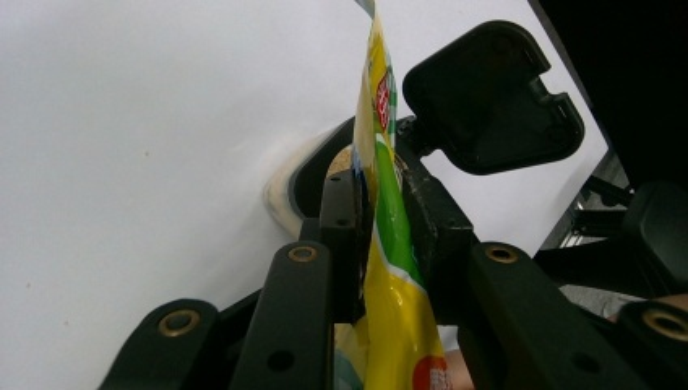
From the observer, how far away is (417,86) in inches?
7.31

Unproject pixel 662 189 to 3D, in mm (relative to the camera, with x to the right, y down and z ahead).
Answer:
(322, -6, 353)

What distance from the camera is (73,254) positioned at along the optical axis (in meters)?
0.206

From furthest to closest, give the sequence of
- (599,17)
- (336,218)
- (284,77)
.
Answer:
1. (599,17)
2. (284,77)
3. (336,218)

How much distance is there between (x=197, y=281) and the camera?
0.767 feet

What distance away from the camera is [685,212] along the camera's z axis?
35.3 cm

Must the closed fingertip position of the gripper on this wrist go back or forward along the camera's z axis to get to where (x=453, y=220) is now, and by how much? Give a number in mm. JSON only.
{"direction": "back", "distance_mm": 30}

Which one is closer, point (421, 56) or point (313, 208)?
point (313, 208)

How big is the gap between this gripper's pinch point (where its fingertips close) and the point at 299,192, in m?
0.080

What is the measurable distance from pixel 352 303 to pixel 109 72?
222 millimetres

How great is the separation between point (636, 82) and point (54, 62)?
1198mm

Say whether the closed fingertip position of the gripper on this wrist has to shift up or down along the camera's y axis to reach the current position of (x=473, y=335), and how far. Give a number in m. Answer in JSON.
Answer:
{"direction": "down", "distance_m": 0.028}

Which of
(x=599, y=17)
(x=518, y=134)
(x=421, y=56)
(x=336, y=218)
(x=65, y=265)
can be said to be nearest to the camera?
(x=336, y=218)

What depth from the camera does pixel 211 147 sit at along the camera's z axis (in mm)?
240

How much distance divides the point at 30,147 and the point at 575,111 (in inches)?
11.05

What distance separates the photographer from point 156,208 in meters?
0.225

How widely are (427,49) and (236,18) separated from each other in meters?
0.165

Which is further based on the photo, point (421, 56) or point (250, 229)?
point (421, 56)

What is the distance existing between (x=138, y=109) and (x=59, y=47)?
0.052 m

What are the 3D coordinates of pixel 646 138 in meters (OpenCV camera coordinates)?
(0.938, -0.174, 1.083)

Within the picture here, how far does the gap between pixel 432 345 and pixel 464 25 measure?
13.20 inches

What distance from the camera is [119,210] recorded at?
0.216m

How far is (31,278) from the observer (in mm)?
198

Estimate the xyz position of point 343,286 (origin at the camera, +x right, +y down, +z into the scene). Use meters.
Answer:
(0.000, 0.022, 0.084)

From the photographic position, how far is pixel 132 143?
0.722 ft

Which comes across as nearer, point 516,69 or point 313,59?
point 516,69

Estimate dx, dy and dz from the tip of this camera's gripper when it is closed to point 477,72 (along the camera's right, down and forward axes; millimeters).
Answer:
(51, -58, 47)
